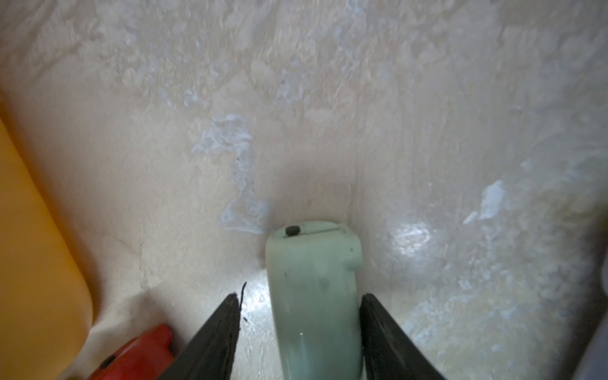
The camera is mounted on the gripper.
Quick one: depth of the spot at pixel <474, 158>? Looks like 91 mm.
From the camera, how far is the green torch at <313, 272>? About 81 mm from the camera.
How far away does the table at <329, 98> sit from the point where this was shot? 96 mm.
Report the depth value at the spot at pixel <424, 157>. 94 mm, roughly.
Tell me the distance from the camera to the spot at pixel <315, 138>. Estimated at 100 mm.
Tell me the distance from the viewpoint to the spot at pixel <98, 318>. Estimated at 139 mm.
